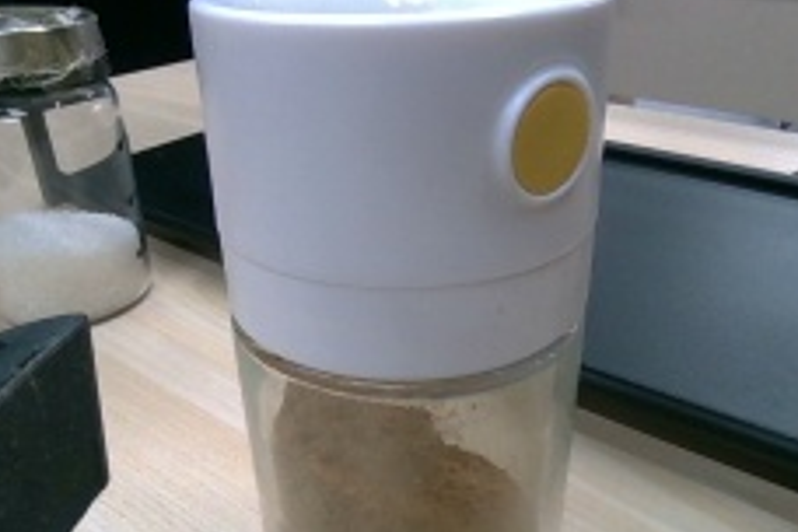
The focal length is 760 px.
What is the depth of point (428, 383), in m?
0.120
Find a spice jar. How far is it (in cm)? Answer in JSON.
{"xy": [15, 57], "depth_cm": 25.9}
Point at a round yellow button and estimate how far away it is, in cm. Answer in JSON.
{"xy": [547, 152], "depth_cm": 10.6}
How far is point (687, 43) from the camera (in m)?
1.611
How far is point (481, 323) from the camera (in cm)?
11.7
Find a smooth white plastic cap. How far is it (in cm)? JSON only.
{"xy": [404, 82], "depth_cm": 9.8}
